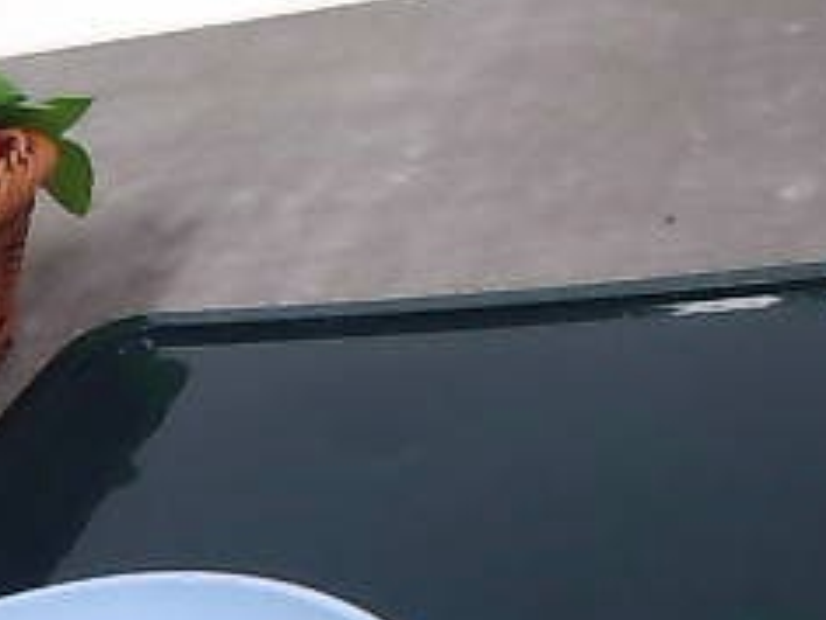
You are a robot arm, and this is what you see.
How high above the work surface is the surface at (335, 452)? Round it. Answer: Approx. 0 centimetres.
